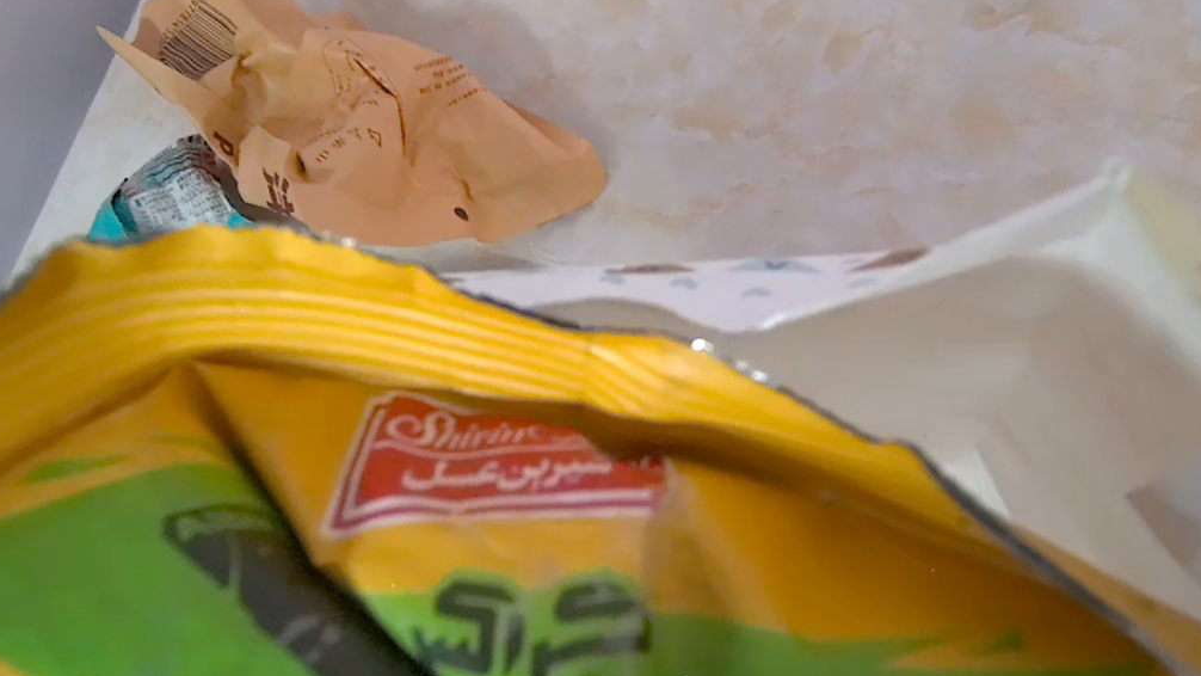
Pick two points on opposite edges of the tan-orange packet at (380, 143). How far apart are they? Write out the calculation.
True size ≈ 22.5 cm
Edges: (135, 34), (551, 220)
Size in pixels = sqrt((551 - 135)^2 + (220 - 34)^2) = 456 px
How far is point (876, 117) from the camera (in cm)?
36.5
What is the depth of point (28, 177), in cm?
58.7
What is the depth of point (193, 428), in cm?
7.8
